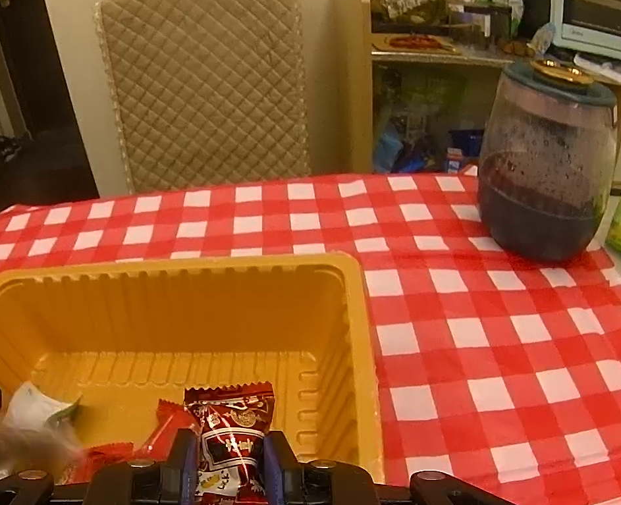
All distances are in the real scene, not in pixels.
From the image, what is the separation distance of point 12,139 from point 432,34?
8.827 feet

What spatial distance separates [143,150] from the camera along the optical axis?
1.066m

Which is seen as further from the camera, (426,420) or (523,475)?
(426,420)

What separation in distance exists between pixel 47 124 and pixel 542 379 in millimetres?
3283

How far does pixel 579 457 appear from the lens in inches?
10.25

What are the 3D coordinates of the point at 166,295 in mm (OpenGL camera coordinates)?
(-98, -29, -324)

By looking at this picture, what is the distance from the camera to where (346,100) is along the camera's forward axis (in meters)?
1.124

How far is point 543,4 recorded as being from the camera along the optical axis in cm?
89.1

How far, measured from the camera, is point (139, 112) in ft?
3.341

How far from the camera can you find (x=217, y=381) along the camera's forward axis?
0.318 m

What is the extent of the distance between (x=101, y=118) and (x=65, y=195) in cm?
110.8

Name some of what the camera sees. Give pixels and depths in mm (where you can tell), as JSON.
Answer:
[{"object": "dark red snack packet", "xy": [231, 436], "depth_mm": 134}, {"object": "orange tray", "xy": [353, 291], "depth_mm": 294}, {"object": "dark glass jar", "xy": [544, 166]}]

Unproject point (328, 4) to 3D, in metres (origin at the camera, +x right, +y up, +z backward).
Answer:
(0.065, 0.620, -1.122)

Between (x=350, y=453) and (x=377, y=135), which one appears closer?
(x=350, y=453)

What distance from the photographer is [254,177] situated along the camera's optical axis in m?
1.128

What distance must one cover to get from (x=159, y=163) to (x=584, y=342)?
97.1 centimetres

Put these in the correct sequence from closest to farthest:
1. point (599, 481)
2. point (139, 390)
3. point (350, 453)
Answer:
point (350, 453) → point (599, 481) → point (139, 390)

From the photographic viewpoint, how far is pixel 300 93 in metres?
1.039
